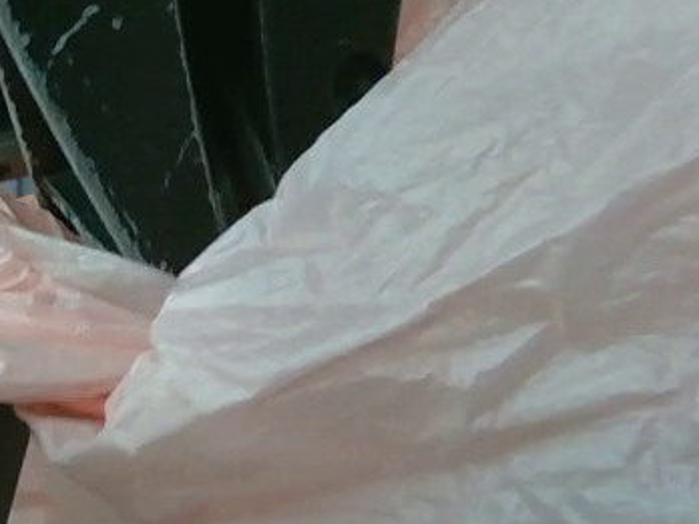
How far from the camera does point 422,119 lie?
0.088 m

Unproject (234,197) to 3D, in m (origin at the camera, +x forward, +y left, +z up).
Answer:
(0.113, 0.015, 0.008)

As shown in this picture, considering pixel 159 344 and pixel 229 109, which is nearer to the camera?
pixel 159 344

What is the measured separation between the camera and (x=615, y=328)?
3.15 inches

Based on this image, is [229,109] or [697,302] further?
[229,109]

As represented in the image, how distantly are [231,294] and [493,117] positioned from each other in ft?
0.104

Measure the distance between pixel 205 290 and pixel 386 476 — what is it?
0.026 metres

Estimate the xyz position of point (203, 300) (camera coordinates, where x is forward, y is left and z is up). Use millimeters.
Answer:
(91, 15, -4)

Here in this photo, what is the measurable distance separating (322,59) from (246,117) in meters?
0.014

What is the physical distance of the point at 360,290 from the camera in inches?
3.35

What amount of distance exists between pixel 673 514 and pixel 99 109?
0.071 m

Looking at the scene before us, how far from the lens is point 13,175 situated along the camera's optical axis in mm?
153

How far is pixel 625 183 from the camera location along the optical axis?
7.8cm

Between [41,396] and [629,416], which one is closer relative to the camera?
[629,416]

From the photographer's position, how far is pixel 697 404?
0.076 m

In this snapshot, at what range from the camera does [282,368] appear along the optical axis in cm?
8.5

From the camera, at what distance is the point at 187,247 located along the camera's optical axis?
11.2cm

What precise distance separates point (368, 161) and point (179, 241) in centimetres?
3.4

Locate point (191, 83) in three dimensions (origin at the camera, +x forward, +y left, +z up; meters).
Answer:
(0.102, 0.019, 0.021)

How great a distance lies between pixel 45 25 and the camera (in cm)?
9.0

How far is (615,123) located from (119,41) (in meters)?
0.053
